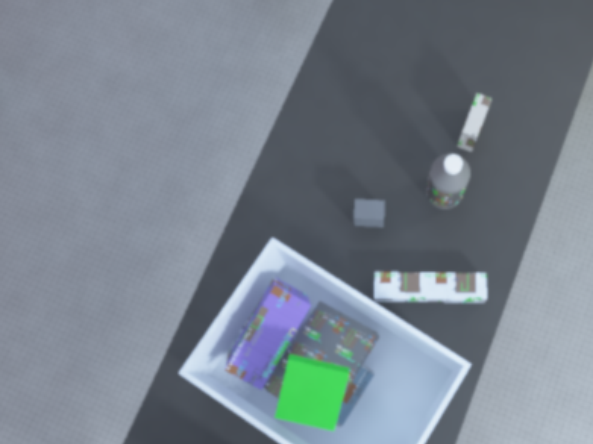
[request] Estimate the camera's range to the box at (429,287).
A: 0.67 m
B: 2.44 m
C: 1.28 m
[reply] C
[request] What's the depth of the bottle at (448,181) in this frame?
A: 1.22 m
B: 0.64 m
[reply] A
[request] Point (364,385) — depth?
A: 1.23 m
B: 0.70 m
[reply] A
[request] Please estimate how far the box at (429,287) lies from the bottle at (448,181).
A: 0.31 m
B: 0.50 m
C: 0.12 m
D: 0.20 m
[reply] D
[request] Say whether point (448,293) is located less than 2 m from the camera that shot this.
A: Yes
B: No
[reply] A
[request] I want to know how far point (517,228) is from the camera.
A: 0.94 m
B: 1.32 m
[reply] B
